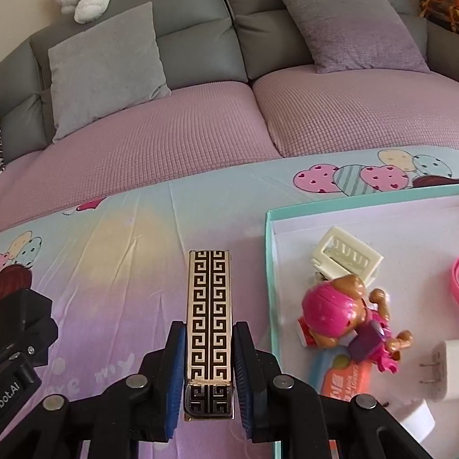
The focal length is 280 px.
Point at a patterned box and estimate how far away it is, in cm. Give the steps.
Position in the image: (209, 327)
Endpoints: (186, 335), (232, 334)
Apparent span = sqrt((232 - 186)^2 + (335 - 334)^2) = 46 px
True span ≈ 1.9 cm
Depth = focal length * true span / apparent span = 280 * 1.9 / 46 = 11.6 cm
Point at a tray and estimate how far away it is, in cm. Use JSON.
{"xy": [271, 282], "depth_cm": 20.2}
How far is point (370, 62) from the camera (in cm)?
51.1
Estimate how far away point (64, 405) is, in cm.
6.5
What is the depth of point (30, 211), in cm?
49.2
